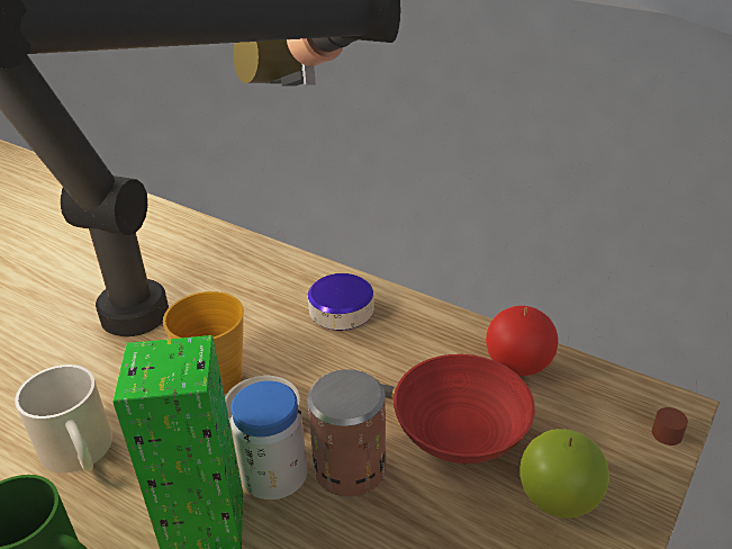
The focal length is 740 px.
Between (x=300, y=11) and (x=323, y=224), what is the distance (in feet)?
5.958

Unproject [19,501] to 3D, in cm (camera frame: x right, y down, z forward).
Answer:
(-30.2, 19.7, 64.8)

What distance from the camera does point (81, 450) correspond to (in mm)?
717

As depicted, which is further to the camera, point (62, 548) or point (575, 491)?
point (575, 491)

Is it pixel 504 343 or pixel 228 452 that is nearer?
pixel 228 452

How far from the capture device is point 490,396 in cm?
82.2

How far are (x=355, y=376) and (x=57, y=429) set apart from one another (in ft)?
0.982

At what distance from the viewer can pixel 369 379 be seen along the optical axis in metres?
0.712

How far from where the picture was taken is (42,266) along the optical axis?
107.8 cm

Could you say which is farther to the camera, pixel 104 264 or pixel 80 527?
pixel 104 264

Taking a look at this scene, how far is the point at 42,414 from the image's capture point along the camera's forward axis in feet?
2.603

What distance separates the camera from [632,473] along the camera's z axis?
74.9cm

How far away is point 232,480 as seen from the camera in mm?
665

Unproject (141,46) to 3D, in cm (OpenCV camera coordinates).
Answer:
(-23.3, -23.6, 77.1)

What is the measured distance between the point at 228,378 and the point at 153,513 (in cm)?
22.3

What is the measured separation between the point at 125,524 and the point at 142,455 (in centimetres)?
16.1

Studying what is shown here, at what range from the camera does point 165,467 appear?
1.999 feet
